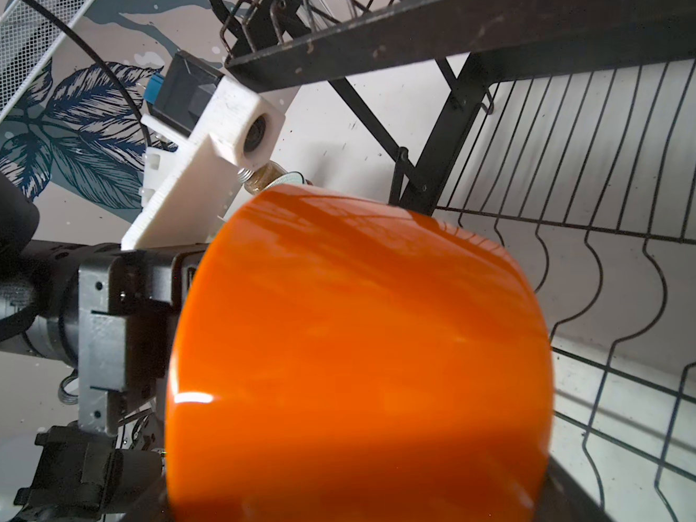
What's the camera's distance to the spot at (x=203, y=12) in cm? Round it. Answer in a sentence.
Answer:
The camera is 66 cm from the spot at (x=203, y=12).
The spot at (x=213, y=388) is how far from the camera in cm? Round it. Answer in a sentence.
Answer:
The spot at (x=213, y=388) sits about 6 cm away.
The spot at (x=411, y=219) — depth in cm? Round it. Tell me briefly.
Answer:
Roughly 8 cm from the viewpoint.
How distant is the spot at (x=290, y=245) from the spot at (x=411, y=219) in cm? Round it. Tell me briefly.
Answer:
Just about 3 cm.
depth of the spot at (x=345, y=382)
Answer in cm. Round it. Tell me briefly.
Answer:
Approximately 6 cm.
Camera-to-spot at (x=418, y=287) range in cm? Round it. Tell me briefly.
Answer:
Around 7 cm.
